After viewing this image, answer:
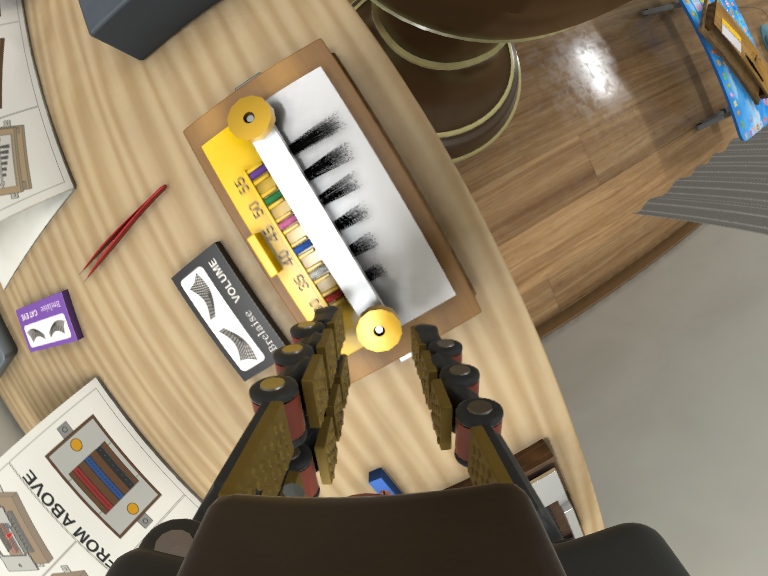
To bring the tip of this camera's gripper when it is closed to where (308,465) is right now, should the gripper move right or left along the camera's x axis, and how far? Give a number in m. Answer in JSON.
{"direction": "left", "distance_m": 0.022}

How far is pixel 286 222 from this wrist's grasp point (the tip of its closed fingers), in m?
0.102

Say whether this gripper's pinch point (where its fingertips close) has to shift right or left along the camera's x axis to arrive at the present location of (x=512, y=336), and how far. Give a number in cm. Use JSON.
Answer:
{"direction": "right", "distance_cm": 10.9}

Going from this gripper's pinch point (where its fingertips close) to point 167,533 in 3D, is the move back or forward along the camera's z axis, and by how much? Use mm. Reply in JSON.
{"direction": "back", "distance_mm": 121}

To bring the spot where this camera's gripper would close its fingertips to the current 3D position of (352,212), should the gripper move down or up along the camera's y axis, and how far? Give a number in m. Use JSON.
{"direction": "up", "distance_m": 0.078}

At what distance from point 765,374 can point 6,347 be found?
122.7cm

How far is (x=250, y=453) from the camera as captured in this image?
0.071 m

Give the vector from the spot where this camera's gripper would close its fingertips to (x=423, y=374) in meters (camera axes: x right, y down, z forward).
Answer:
(0.018, 0.001, -0.024)

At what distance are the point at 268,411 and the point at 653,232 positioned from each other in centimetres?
141.4

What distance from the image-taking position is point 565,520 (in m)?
0.315

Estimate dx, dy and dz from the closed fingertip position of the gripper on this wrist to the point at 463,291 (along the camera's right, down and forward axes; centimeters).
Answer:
(5.4, -3.1, 6.7)

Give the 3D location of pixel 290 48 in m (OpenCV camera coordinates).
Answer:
(-0.071, -0.182, 0.229)

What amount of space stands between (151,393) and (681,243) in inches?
58.36

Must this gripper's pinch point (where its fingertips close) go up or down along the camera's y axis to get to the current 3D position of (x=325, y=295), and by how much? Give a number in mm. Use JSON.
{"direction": "up", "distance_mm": 29}

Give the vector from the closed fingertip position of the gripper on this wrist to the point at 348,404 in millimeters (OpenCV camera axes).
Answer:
(-28, 66, 134)

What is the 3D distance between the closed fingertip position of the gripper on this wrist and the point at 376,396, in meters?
0.145

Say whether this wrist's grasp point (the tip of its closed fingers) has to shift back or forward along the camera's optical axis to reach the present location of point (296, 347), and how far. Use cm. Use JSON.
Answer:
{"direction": "back", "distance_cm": 3.9}

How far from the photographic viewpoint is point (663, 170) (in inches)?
39.33

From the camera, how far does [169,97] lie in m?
0.233

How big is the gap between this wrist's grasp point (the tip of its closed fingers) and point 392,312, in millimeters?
43
